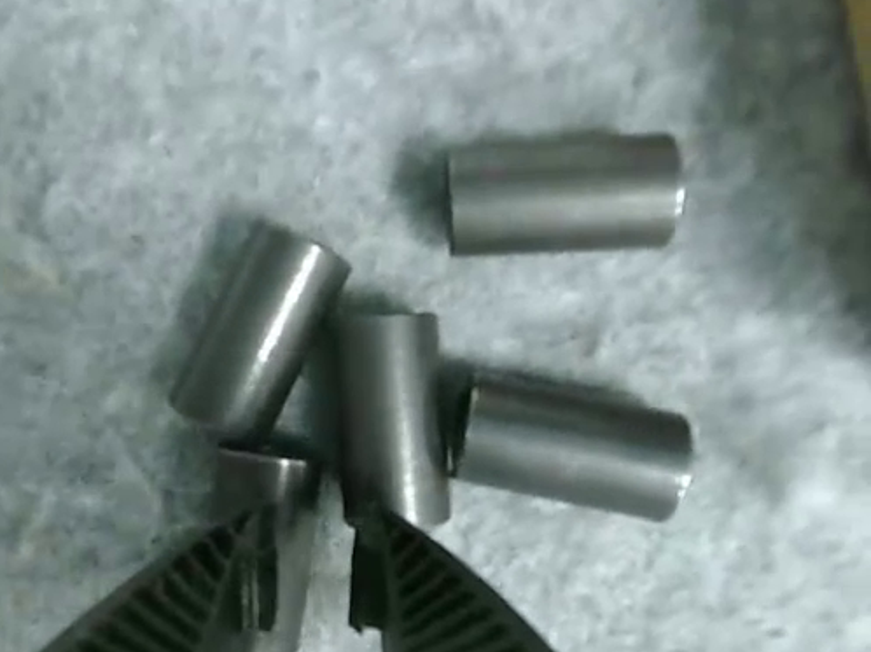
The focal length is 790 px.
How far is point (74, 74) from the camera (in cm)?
14.2
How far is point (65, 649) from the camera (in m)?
0.091
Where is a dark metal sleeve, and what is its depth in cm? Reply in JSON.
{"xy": [578, 191], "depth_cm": 11.8}
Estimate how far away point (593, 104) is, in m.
0.132
